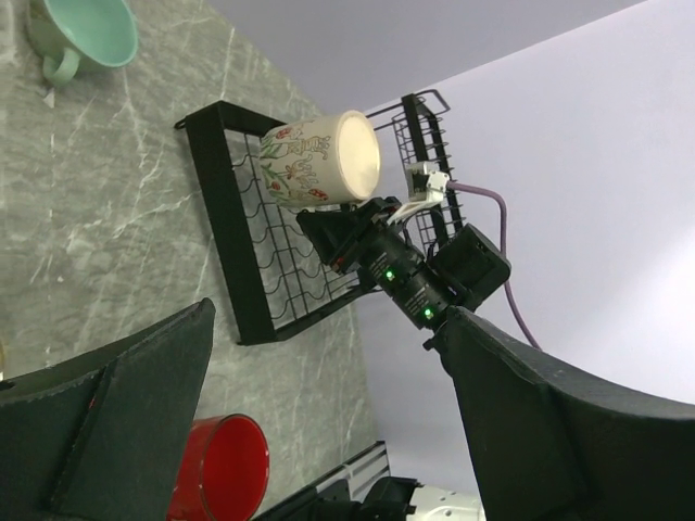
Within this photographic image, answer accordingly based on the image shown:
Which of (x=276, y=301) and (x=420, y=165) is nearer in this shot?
(x=420, y=165)

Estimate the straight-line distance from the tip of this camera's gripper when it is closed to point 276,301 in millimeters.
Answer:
458

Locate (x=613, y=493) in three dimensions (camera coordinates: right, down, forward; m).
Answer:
(0.038, 0.033, 0.060)

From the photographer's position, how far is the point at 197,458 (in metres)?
0.329

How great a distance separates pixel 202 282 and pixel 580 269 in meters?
0.633

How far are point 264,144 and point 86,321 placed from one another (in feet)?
0.869

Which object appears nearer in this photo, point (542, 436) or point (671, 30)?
point (542, 436)

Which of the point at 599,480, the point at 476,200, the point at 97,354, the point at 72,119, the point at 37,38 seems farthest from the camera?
the point at 476,200

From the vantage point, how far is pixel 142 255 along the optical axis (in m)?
0.423

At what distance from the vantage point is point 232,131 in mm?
590

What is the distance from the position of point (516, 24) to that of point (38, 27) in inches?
29.37

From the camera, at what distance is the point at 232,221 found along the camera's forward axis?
1.565 feet

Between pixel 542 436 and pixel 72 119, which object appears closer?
pixel 542 436

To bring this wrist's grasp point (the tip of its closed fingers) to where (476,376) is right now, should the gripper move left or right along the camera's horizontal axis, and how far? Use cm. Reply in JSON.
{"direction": "right", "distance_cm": 4.1}

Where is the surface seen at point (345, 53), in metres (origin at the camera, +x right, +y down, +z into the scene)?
(0.000, -0.389, 0.784)

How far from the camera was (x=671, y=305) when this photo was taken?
2.247ft

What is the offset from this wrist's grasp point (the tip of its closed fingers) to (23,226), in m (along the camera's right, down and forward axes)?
(-0.246, -0.047, 0.179)

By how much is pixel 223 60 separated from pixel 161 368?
633 millimetres

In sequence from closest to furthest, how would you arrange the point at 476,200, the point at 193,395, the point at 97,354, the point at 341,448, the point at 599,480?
the point at 599,480, the point at 97,354, the point at 193,395, the point at 341,448, the point at 476,200

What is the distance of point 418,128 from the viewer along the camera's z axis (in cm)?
57.6

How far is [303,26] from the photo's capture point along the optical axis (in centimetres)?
70.8

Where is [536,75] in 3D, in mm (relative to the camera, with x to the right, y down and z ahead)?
(370, -365, 816)

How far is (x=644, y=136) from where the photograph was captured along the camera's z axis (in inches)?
28.67

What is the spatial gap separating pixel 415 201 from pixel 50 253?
33.8 centimetres

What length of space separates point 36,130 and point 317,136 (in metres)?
0.254

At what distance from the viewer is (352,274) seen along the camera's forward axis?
840 mm

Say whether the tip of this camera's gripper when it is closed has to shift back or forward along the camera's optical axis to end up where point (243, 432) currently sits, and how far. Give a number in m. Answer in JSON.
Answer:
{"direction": "forward", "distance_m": 0.242}
